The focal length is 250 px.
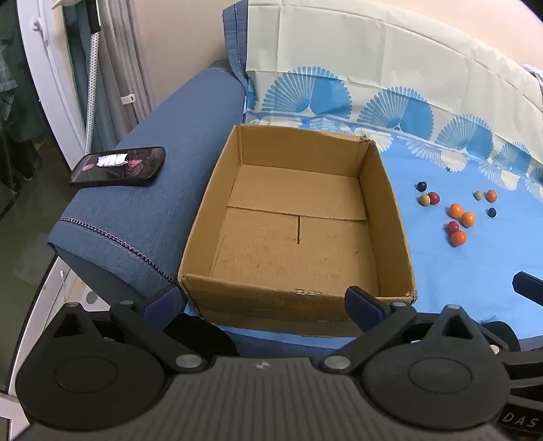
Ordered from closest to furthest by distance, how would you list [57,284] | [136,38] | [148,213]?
[148,213]
[136,38]
[57,284]

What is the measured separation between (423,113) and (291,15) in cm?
50.1

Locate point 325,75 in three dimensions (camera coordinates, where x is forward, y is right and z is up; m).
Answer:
(0.620, 0.176, 0.440)

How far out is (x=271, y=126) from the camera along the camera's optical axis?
1.538 ft

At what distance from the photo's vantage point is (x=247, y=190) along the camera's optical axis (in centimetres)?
49.3

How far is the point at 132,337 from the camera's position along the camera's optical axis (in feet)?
0.229

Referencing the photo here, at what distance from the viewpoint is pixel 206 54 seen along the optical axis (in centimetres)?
78.6

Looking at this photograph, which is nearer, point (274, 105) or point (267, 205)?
point (267, 205)

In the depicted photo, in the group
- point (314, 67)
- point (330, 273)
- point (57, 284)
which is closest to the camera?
point (330, 273)

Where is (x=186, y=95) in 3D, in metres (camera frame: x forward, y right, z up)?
(0.523, -0.186, 0.314)

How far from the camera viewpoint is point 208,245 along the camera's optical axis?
367 mm

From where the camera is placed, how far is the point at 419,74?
0.553 m

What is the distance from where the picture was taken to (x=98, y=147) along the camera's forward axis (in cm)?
73.2

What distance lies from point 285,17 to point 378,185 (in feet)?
1.792

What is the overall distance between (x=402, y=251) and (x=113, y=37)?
0.893 meters

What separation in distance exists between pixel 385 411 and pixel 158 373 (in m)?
0.055

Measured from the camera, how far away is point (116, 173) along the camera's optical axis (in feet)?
1.018

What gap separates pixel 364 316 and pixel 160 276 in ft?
0.858

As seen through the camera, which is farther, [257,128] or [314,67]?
[314,67]

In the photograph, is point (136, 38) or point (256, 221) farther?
point (136, 38)

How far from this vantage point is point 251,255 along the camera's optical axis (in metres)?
0.404

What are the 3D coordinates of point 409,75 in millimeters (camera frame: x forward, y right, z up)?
(565, 434, 456)

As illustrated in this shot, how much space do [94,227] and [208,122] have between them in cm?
31.4
